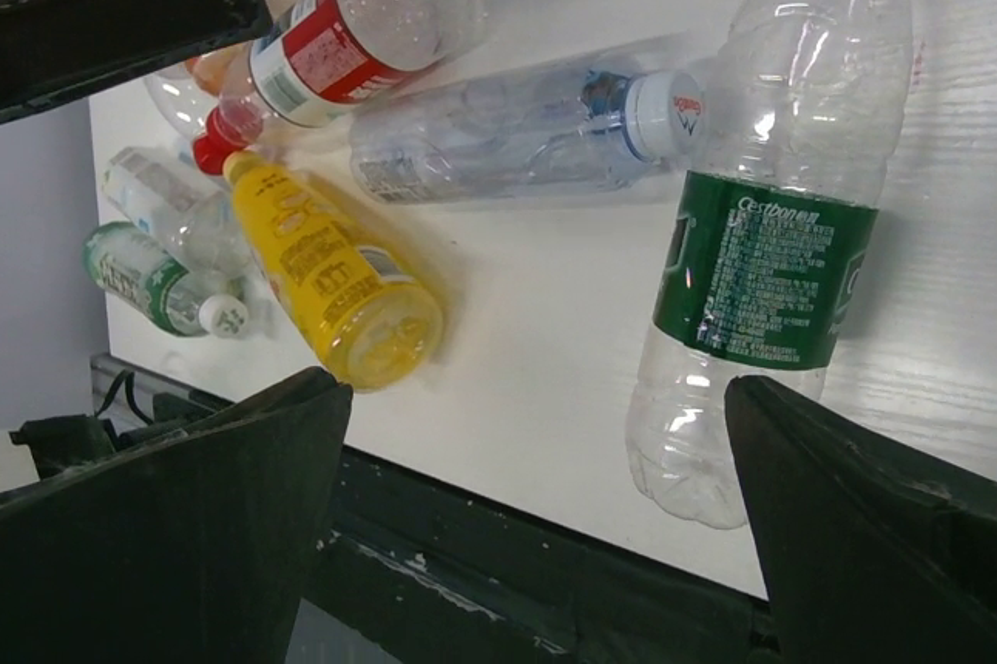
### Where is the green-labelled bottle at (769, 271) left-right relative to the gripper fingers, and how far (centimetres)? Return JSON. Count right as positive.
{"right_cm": 7.0}

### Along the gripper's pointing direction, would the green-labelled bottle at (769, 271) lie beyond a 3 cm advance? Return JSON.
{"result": true}

